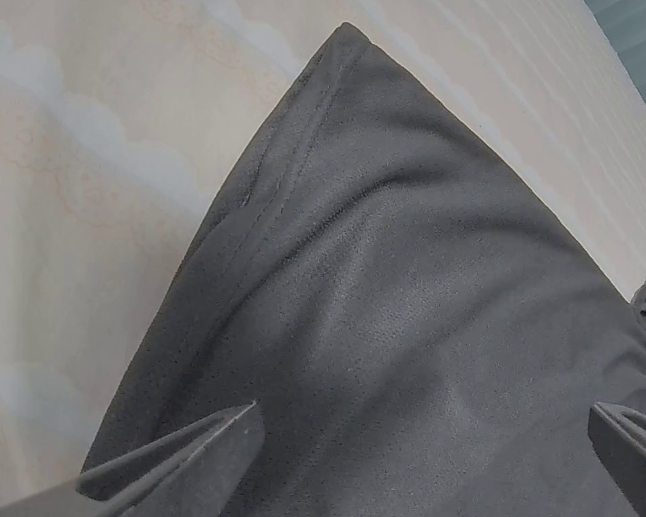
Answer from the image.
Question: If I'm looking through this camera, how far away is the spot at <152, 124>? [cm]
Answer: 11.7

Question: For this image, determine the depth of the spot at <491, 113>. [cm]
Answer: 22.7

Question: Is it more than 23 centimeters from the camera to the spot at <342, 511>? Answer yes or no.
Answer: No.

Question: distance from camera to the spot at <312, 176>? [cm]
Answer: 14.0

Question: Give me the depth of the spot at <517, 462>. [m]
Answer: 0.160

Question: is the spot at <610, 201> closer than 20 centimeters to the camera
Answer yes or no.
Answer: No.

